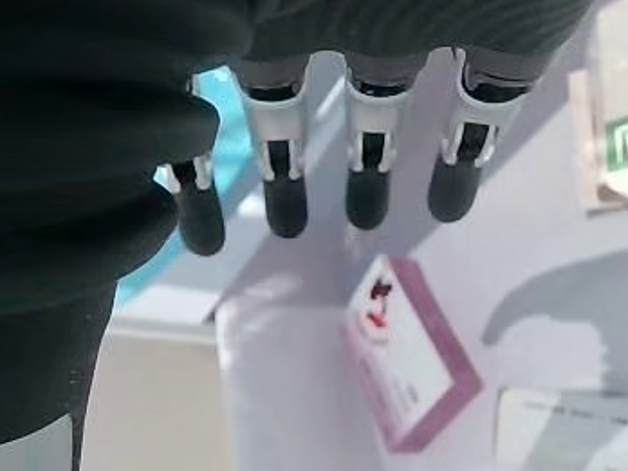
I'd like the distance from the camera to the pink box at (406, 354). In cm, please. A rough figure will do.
The camera is 33 cm from the pink box at (406, 354).
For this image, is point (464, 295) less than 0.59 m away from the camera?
Yes
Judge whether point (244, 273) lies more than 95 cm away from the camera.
No
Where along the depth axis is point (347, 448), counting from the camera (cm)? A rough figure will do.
Roughly 35 cm from the viewpoint.
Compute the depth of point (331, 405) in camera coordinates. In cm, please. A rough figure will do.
37 cm, roughly.
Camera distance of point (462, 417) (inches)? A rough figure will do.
Around 12 in.
